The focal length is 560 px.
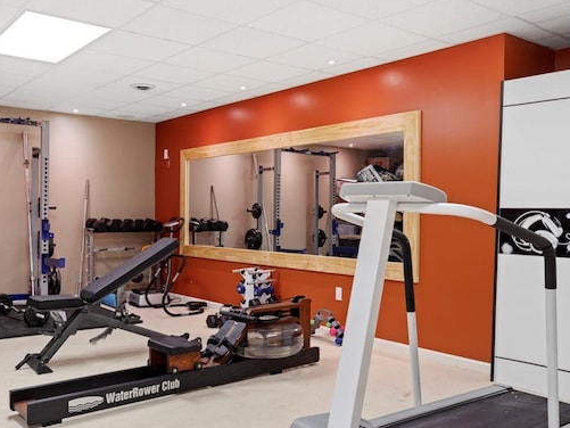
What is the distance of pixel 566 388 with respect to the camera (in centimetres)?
375

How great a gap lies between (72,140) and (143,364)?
15.2 feet

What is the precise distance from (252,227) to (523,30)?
12.8 feet

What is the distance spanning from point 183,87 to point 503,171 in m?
3.62

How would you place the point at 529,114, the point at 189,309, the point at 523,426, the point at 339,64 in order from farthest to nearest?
the point at 189,309 → the point at 339,64 → the point at 529,114 → the point at 523,426

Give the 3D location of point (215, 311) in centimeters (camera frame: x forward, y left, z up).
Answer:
(710, 88, -123)

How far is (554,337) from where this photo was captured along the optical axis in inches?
87.9

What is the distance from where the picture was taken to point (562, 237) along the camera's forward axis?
3852mm

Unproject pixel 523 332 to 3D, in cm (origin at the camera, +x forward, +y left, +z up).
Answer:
(400, -171, -85)

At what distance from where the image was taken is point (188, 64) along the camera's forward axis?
208 inches

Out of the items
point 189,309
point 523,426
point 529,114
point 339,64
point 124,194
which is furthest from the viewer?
point 124,194

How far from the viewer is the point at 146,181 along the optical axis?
8.83 meters

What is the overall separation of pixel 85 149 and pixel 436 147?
5448 millimetres

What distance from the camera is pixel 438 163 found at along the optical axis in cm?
477

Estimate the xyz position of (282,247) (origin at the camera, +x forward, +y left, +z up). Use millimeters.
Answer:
(6439, 26, -385)

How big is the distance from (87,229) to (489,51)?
5.96 m

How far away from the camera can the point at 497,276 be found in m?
4.19

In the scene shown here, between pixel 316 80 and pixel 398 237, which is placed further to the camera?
pixel 316 80

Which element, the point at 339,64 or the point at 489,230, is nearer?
the point at 489,230

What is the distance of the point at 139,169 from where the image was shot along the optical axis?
8746mm

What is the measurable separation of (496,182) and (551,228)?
586 millimetres

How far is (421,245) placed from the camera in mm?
4872

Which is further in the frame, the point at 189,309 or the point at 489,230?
the point at 189,309
